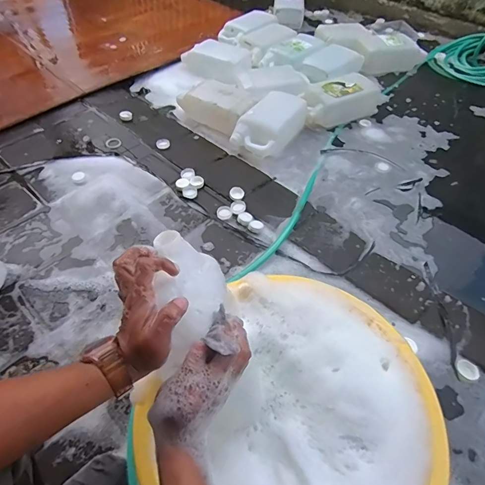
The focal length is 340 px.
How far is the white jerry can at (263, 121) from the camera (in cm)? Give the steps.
Edges: (298, 96), (247, 151)
Real span ≈ 28.8 cm
Apparent span = sqrt((298 - 247)^2 + (151 - 96)^2) = 75 px
Distance from the camera = focal length * real span / apparent span = 340 * 28.8 / 75 = 130.6 cm
